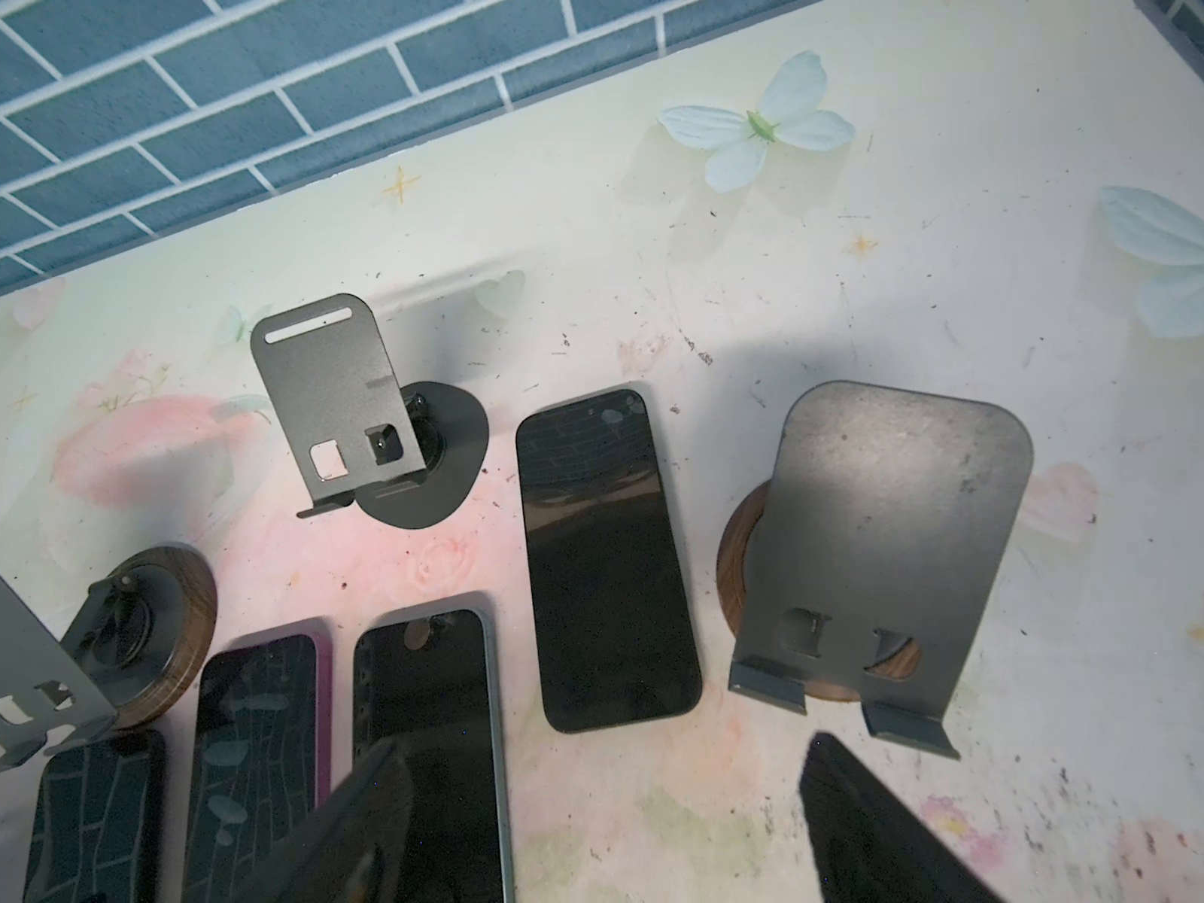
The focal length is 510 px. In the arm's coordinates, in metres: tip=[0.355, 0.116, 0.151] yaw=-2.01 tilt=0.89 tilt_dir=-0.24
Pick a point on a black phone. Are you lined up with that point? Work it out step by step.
Black phone: at (607, 585)
Going straight down, the gripper lands at: (670, 724)
Error right in the image: about -0.025 m
Error up in the image: about 0.056 m
Image right, in the arm's axes = (cos(yaw), sin(yaw)) = (cos(-2.01), sin(-2.01)) = (-0.425, -0.905)
Image up, in the arm's axes = (-sin(yaw), cos(yaw)) = (0.905, -0.425)
Move = error right * image right + error up * image up = -0.025 * (-0.425, -0.905) + 0.056 * (0.905, -0.425) = (0.061, -0.001) m
Goal = tip + move = (0.355, 0.116) + (0.061, -0.001) = (0.416, 0.115) m
Distance to move = sqrt(0.061^2 + (-0.001)^2) = 0.061 m
Lined up (within 0.02 m)? 0.061 >= 0.02, so no
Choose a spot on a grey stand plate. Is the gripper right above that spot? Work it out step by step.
Grey stand plate: at (903, 472)
Going straight down, the gripper lands at: (670, 724)
Error right in the image: about 0.084 m
Error up in the image: about 0.070 m
Image right, in the arm's axes = (cos(yaw), sin(yaw)) = (cos(-2.01), sin(-2.01)) = (-0.425, -0.905)
Image up, in the arm's axes = (-sin(yaw), cos(yaw)) = (0.905, -0.425)
Move = error right * image right + error up * image up = 0.084 * (-0.425, -0.905) + 0.070 * (0.905, -0.425) = (0.028, -0.106) m
Goal = tip + move = (0.355, 0.116) + (0.028, -0.106) = (0.383, 0.010) m
Distance to move = sqrt(0.028^2 + (-0.106)^2) = 0.110 m
Lined up (within 0.02 m)? 0.110 >= 0.02, so no
